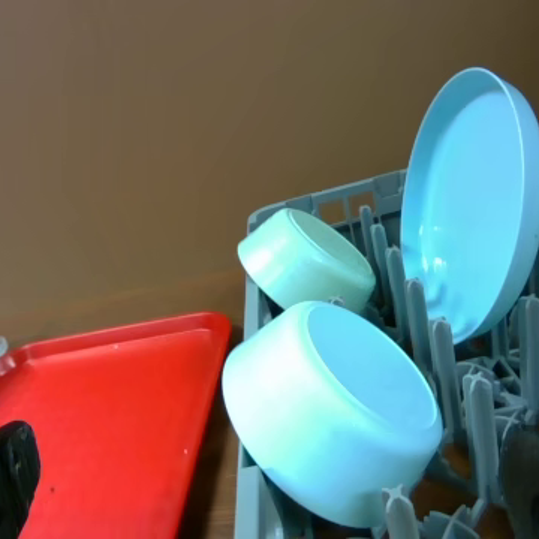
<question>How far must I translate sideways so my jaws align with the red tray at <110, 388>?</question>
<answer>Around 15.6 centimeters left.</answer>
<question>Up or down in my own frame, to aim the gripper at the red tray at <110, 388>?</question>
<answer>Move down.</answer>
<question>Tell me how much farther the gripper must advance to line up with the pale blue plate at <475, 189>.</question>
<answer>Roughly 26.4 centimeters ahead of the tips.</answer>
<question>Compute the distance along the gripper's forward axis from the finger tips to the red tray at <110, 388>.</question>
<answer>30.5 centimeters along the approach axis.</answer>
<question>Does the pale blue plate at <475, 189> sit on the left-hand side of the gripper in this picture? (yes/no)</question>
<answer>no</answer>
